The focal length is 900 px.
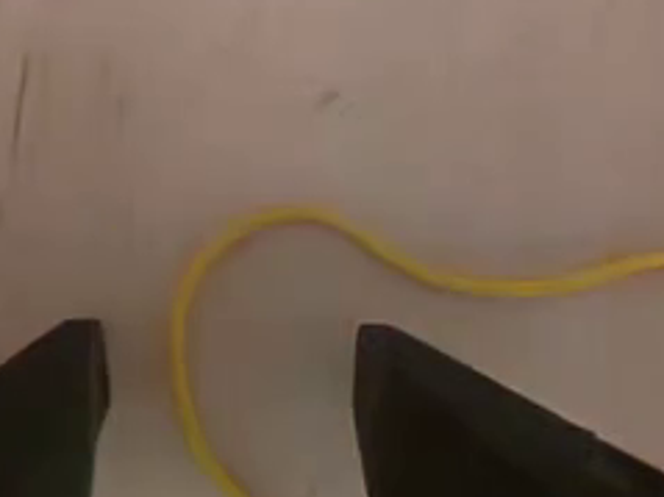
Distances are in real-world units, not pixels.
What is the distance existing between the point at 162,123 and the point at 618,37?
5.9 cm

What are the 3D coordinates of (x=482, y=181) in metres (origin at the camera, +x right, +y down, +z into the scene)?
(0.018, -0.008, 0.118)

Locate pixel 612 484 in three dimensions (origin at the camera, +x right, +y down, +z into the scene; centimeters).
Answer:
(2.0, 1.7, 7.3)

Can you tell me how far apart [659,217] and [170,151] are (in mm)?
64

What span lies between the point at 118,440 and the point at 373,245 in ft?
0.128

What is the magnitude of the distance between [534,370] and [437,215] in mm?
24

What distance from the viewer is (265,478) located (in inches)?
4.46

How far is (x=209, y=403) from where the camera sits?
0.360ft

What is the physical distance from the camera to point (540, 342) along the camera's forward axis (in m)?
0.123

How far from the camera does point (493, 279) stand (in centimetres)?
12.0

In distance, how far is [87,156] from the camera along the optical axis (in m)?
0.101

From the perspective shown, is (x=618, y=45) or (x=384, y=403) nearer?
(x=384, y=403)

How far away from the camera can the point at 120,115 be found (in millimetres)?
102

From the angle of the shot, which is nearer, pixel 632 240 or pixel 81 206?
pixel 81 206

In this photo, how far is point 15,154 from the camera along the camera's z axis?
0.099m

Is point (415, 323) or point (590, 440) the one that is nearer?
point (590, 440)

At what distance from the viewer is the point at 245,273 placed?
0.358ft

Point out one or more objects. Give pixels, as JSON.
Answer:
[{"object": "yellow band", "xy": [512, 287]}]
